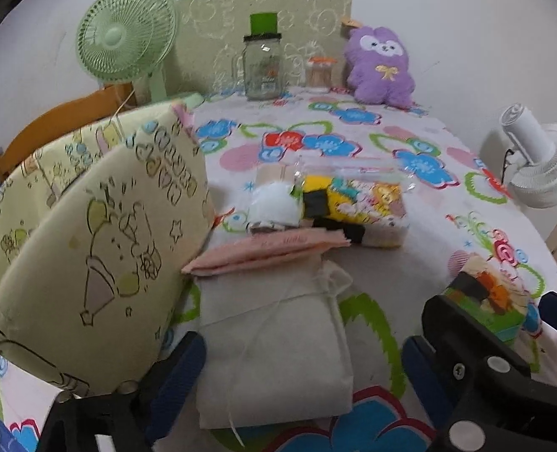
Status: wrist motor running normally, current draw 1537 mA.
Question: What is the depth value of the spot at pixel [307, 336]? Answer in a sentence.
Answer: Measured from the camera, the spot at pixel [307, 336] is 106 mm away.

Question: Depth estimate for the purple plush located at [379, 68], please. Answer in a sentence.
Answer: Seen from the camera, the purple plush located at [379, 68] lies at a depth of 406 mm.

Question: whats closer to the camera the spot located at [266, 251] or the spot located at [274, 347]
Answer in a sentence.
Answer: Of the spot located at [266, 251] and the spot located at [274, 347], the lower depth value goes to the spot located at [274, 347].

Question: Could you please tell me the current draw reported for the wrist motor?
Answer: The reported current draw is 1537 mA.

Question: How big is the depth gap between the small container located at [319, 71] and the spot located at [358, 213]? Answer in a sentence.
Answer: With the spot located at [358, 213] set to zero depth, the small container located at [319, 71] sits at 306 mm.

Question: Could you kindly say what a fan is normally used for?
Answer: Moving air to cool people

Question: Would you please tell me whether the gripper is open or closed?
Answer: The gripper is open, with its dark fingers spread apart.

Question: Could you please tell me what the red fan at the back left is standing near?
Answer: The fan at the back left is actually pale green rather than red, and it stands near the patterned wall.

